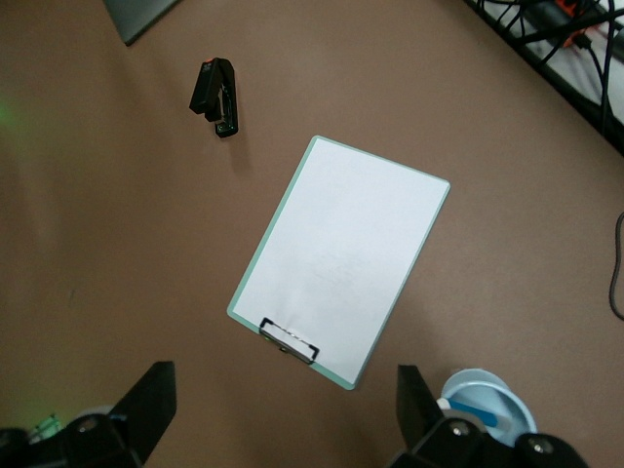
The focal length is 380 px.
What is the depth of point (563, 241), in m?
0.451
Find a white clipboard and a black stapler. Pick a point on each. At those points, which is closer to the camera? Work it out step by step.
White clipboard: pixel (341, 283), depth ≈ 52.7 cm
Black stapler: pixel (215, 97), depth ≈ 59.6 cm
Compare the depths: 52.7 < 59.6
Closer: white clipboard
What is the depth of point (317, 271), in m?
0.542
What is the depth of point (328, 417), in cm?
49.8
